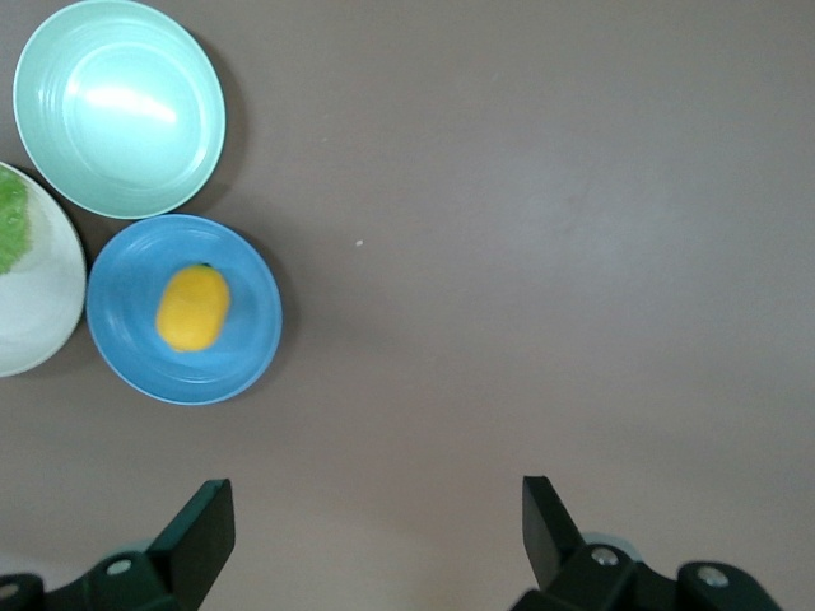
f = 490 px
(1) Regardless of apparent size in the photo, which is smaller, the lemon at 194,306 or the blue plate at 136,264?
Solution: the lemon
(2) left or right: which way should the lemon move to be centred horizontally in the shot?
Solution: right
